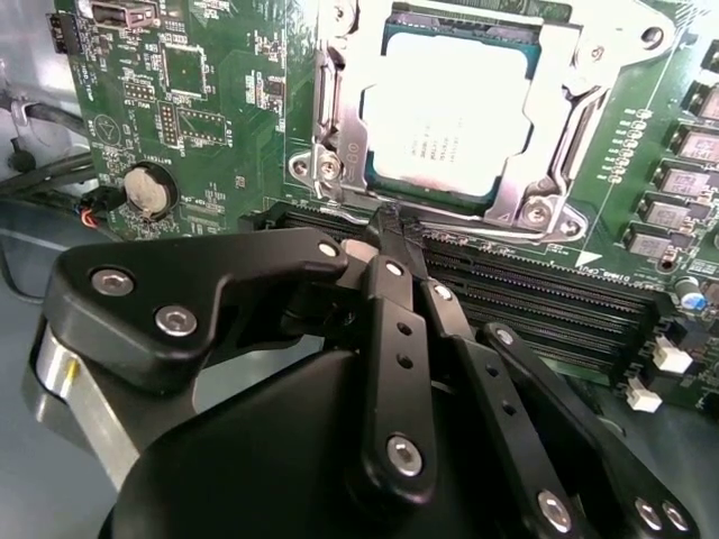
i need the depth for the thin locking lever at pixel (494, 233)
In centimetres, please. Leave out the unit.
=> 15.0
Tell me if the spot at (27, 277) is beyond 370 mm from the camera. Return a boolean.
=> false
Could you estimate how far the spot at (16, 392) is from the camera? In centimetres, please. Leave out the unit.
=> 15.0
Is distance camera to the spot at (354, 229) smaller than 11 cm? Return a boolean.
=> false
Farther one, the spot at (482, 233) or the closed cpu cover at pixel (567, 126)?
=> spot at (482, 233)
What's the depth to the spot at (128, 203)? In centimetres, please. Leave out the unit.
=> 19.4
